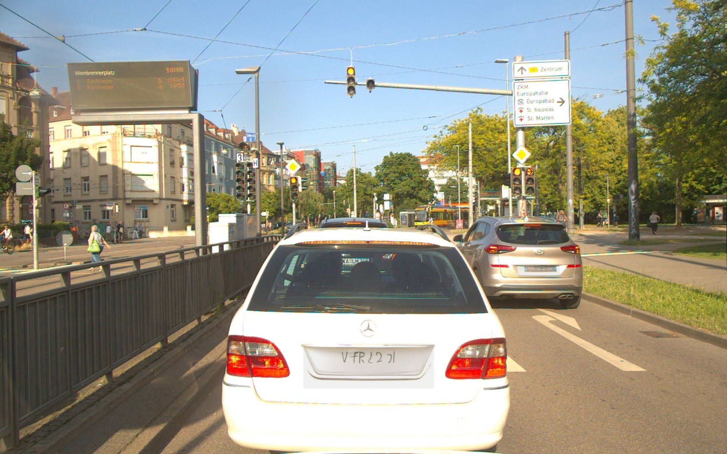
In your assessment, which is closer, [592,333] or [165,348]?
[165,348]

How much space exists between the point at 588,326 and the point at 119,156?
238ft

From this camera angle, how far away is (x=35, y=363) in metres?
3.77

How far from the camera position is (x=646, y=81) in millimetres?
25203

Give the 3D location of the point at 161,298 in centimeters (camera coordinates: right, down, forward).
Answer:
(-213, 73, 626)

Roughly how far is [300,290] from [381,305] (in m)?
0.54

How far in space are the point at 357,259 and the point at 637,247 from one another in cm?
2444

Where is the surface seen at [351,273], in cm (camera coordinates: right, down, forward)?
(-10, 27, 338)

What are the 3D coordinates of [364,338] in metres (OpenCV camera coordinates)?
(-0.03, 0.59, 3.28)

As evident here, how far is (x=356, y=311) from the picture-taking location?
3373 millimetres

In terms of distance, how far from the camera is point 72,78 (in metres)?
8.28

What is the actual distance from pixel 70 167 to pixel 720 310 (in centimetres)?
8088

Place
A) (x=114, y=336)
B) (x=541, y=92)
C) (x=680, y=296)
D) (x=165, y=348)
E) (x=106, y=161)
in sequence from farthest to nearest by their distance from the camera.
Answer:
1. (x=106, y=161)
2. (x=541, y=92)
3. (x=680, y=296)
4. (x=165, y=348)
5. (x=114, y=336)

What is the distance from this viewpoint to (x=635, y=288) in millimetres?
12302

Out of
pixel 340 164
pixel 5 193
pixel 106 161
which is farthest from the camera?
pixel 106 161

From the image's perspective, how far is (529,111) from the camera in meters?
19.0

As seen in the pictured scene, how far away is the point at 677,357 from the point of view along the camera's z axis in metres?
7.15

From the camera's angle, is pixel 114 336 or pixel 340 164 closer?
pixel 114 336

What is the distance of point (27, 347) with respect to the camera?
3694 mm

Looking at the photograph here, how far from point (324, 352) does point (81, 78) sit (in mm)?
6789

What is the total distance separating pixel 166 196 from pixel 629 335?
7388 cm

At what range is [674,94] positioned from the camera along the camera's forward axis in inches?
1002

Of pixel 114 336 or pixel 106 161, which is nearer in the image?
pixel 114 336
